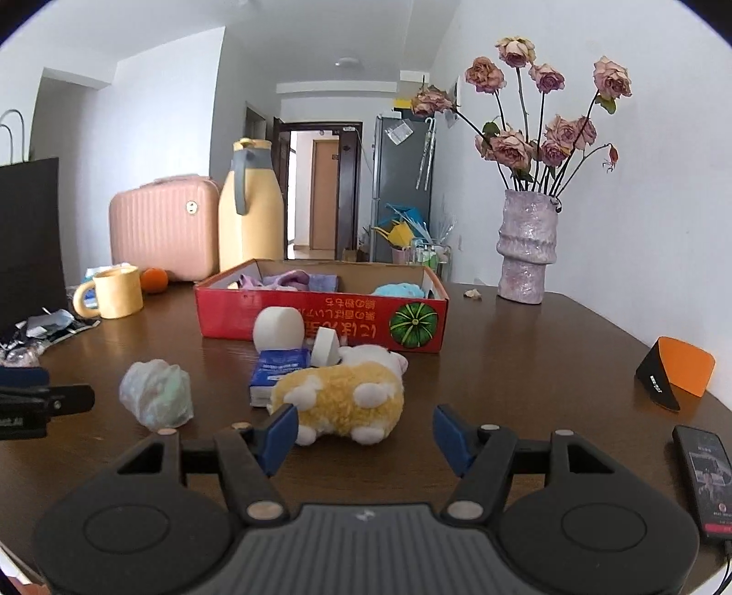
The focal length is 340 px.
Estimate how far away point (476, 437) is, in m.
0.100
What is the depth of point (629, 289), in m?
0.558
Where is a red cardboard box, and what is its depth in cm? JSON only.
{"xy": [228, 314], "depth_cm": 42.1}
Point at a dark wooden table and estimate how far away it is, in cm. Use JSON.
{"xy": [526, 366], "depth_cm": 40.1}
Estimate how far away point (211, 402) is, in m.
0.301
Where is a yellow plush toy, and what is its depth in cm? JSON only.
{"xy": [339, 398], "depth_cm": 24.4}
